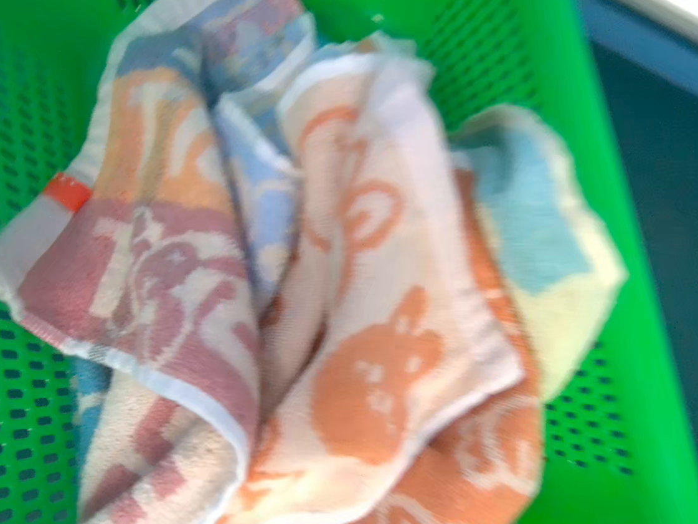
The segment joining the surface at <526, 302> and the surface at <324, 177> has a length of 8.5 cm.
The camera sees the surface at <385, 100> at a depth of 14.8 cm.
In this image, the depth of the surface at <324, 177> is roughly 16.1 cm.
